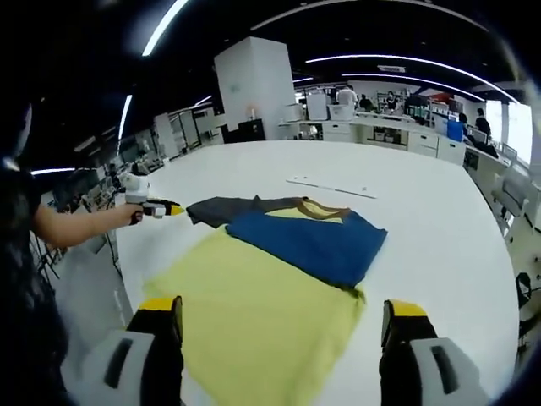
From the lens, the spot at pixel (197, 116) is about 185.8 in away.
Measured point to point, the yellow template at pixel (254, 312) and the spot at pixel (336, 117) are 93.8 in apart.
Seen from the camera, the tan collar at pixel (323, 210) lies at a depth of 16.1 in.
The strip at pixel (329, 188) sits 19.7 in from the camera.
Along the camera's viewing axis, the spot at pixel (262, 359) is 6.7 in out.
